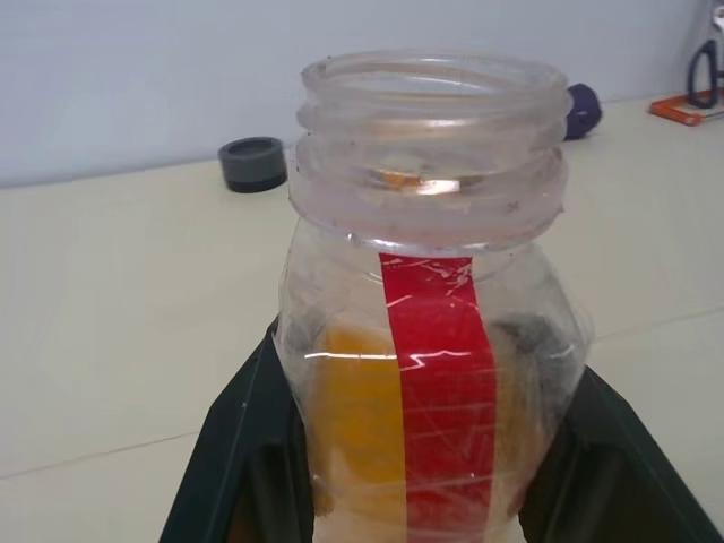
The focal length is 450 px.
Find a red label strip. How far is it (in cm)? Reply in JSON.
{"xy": [446, 361], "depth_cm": 5.9}
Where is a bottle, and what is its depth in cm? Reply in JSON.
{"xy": [433, 339], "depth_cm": 6.1}
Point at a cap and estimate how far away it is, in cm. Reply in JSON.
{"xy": [252, 161], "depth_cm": 42.8}
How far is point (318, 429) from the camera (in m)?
0.064
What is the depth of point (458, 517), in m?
0.065
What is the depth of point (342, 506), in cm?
6.8
